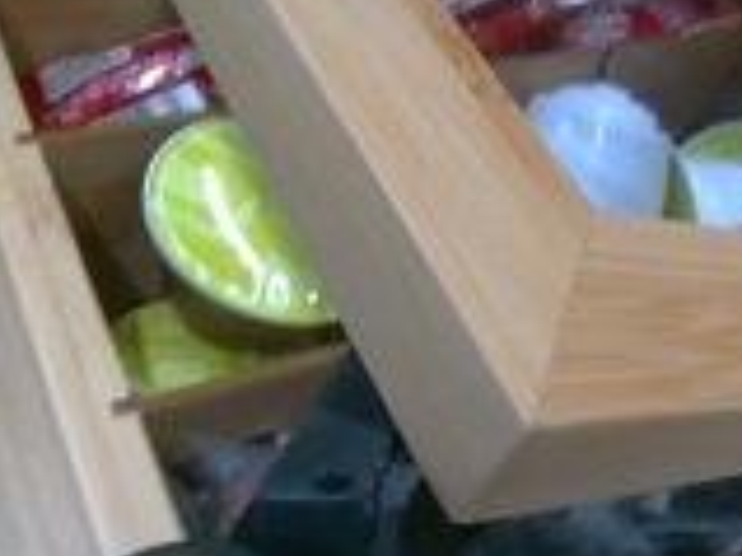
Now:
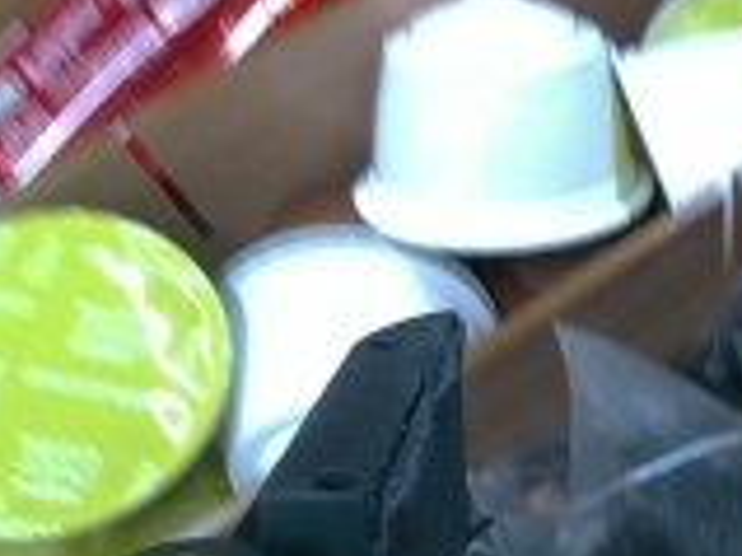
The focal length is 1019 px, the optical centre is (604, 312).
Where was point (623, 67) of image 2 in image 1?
[679, 156]
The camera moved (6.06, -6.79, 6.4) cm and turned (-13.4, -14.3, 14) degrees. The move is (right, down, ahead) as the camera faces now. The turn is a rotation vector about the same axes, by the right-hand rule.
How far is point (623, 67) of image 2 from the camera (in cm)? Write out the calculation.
Match in image 1: (679, 156)
Lens distortion: small
With the camera's turn undone = (679, 156) rotated by (13.4, 14.3, -14) degrees = (881, -164)
Disparity in x = 881 − 623 = 258 px
Pixels from centre = 881 − 604 = 277 px
Depth = (focal length × move right − pixels from centre × move ahead) / disparity = (1019 × 6.06 − 277 × 6.4) / 258 = (6175.14 − 1772.8) / 258 = 4402.34 / 258 = 17.1 cm
